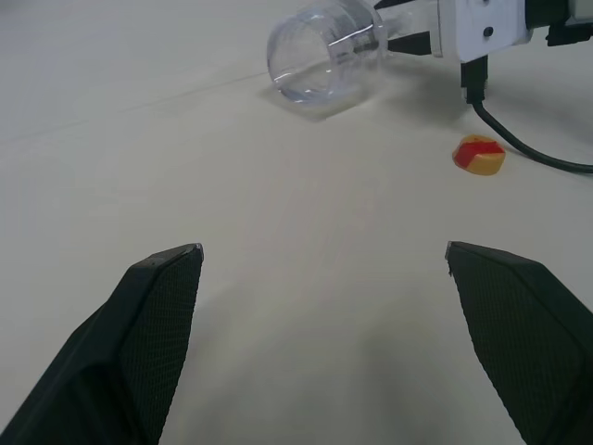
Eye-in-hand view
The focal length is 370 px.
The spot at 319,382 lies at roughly 4.8 inches from the camera.
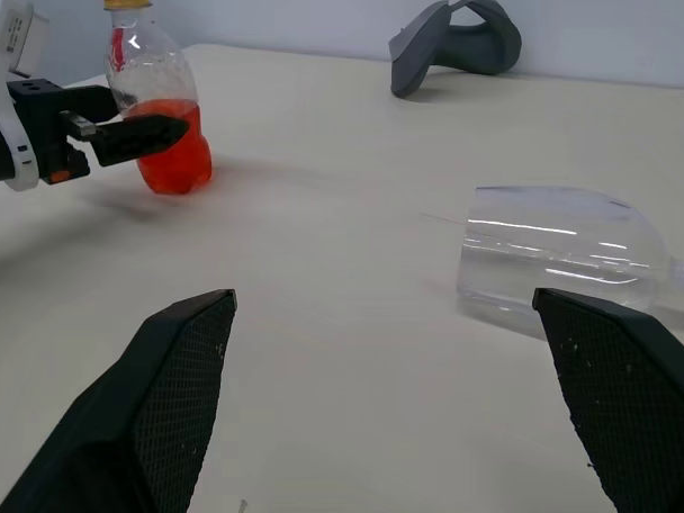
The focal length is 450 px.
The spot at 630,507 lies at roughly 2.7 inches from the camera.
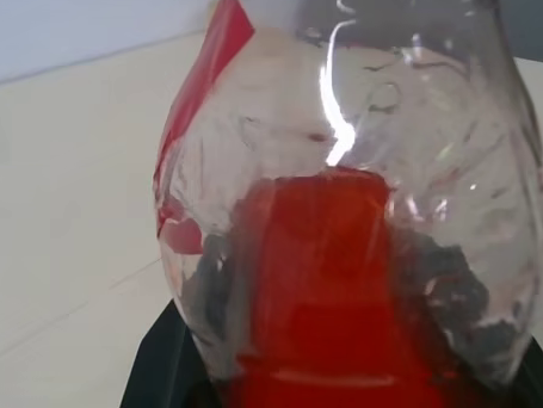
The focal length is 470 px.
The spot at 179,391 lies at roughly 2.5 inches from the camera.
